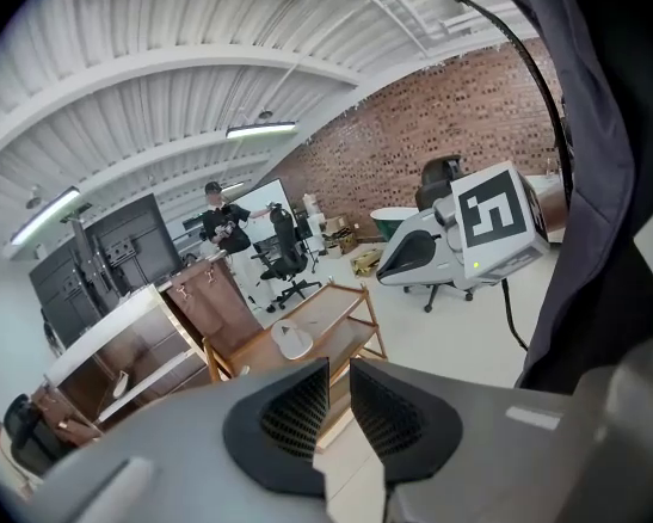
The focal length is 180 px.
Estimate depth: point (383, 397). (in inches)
2.7 in.

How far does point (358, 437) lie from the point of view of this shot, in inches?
27.2 in.

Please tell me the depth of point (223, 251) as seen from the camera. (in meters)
0.754 m.

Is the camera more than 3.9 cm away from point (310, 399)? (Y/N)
Y.

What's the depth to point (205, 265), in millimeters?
666 mm.

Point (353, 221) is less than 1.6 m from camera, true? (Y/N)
N.

